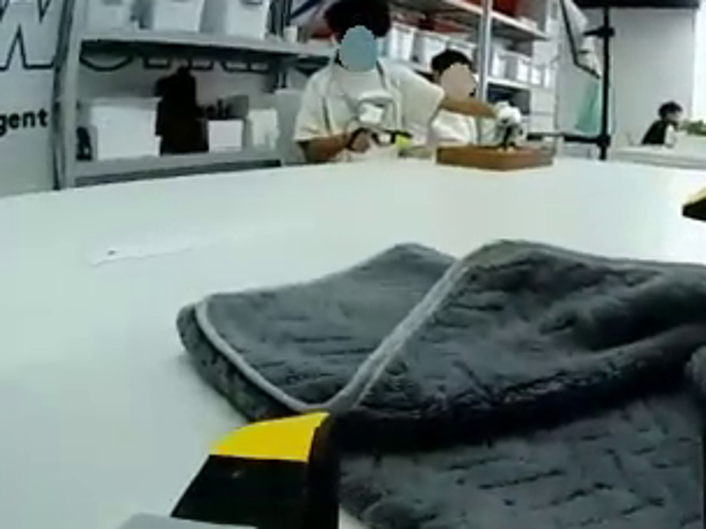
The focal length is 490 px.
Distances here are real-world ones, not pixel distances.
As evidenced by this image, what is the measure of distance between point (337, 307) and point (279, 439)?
206mm

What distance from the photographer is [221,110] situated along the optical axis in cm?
284.2

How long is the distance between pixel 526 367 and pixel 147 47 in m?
2.746

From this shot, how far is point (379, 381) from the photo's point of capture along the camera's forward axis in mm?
186

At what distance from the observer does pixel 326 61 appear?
271.8 centimetres

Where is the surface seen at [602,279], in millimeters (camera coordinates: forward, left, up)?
(248, -137, -11)

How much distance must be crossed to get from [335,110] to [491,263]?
1.526m

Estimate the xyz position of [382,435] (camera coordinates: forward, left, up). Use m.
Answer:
(0.182, -0.008, -0.065)

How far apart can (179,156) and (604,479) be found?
2411mm

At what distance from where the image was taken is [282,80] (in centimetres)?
297.5

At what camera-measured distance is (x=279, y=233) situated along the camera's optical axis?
58.6 centimetres

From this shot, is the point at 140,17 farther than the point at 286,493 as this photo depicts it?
Yes

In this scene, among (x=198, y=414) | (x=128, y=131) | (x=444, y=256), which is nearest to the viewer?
(x=198, y=414)

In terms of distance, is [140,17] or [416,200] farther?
[140,17]

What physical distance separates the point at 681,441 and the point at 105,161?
230.4cm

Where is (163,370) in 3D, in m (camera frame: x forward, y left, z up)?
(0.270, 0.114, -0.062)

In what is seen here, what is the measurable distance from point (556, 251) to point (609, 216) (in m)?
0.476

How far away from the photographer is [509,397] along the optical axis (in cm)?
18.6

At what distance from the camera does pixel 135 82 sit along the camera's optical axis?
2452 mm

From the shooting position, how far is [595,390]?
191mm

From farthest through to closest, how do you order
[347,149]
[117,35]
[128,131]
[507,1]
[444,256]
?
1. [507,1]
2. [128,131]
3. [117,35]
4. [347,149]
5. [444,256]

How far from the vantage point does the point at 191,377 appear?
265 mm

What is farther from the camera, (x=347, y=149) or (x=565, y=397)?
(x=347, y=149)
